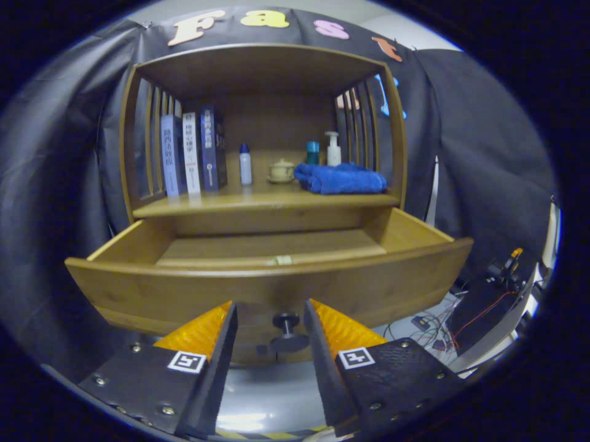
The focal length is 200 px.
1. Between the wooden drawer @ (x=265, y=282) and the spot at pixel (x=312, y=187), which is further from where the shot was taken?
the spot at pixel (x=312, y=187)
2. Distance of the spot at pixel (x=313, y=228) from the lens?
514 mm
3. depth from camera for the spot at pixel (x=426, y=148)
829 mm
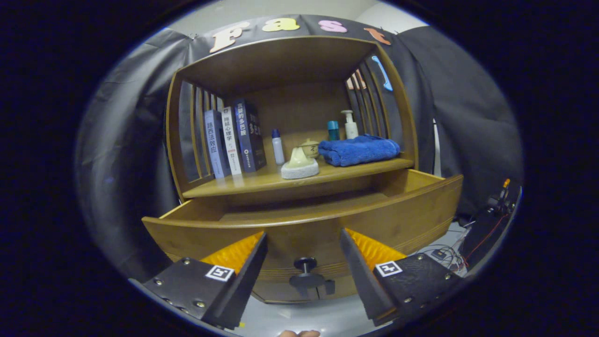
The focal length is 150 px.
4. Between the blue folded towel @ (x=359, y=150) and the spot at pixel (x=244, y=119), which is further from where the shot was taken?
the spot at pixel (x=244, y=119)
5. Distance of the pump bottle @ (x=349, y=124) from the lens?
519 mm
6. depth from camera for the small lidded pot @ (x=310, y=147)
495 mm
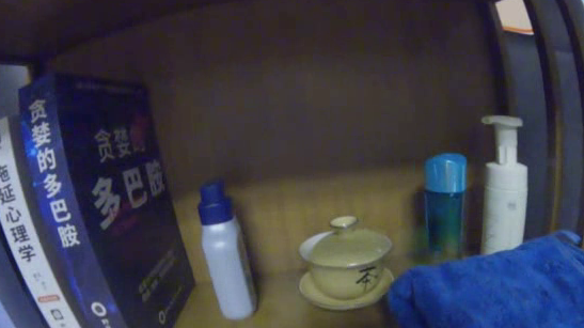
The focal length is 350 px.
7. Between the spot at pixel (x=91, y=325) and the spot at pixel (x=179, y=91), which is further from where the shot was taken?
the spot at pixel (x=179, y=91)
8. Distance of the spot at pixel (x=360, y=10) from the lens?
353 mm
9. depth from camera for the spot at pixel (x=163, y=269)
308 mm
